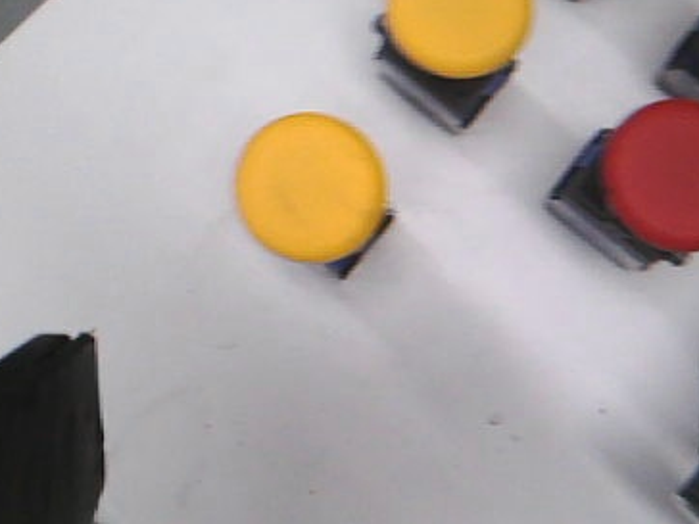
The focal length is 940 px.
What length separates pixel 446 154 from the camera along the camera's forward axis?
11.94 inches

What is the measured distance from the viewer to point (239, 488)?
0.299 meters

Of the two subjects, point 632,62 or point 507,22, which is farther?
point 632,62

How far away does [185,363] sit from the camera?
30.2 cm

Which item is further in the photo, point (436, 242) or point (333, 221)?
point (436, 242)

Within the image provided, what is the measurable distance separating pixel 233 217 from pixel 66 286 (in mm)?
56

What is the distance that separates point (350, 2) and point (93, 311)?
129mm

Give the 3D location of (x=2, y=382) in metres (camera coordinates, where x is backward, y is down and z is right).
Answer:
(-0.095, 0.011, -0.033)

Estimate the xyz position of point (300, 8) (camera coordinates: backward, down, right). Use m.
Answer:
(-0.308, -0.084, -0.016)

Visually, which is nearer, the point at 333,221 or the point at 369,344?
the point at 333,221

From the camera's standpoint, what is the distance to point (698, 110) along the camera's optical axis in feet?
0.749

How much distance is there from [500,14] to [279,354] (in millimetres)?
129

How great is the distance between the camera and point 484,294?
300 mm

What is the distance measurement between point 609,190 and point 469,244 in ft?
0.249

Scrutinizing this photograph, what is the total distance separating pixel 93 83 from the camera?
30.9cm

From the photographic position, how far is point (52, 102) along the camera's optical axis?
308 millimetres

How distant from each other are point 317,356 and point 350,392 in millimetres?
15

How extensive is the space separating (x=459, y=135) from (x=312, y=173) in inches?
3.46

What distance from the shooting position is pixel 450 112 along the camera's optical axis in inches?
10.95

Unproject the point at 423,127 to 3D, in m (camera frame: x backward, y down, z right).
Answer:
(-0.304, -0.044, 0.024)

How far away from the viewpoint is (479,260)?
11.85 inches
